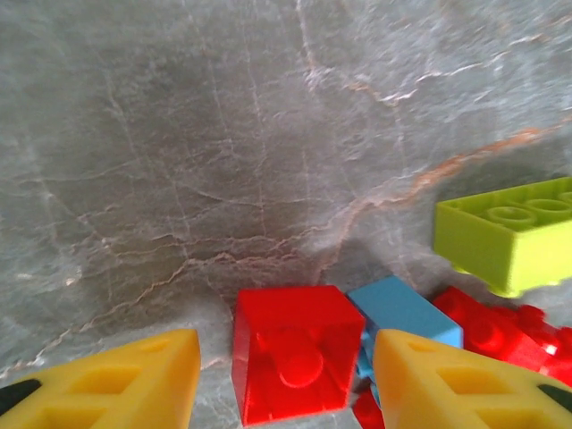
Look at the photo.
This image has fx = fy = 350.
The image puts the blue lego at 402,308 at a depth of 11 centimetres.
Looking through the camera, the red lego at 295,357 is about 9 centimetres away.
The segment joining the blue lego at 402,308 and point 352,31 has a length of 8 centimetres.
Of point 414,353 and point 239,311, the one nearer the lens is point 414,353.
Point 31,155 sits 8 centimetres from the camera.
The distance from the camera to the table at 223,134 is 9 centimetres.
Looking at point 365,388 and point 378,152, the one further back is point 365,388.
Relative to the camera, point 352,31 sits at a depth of 9 centimetres.
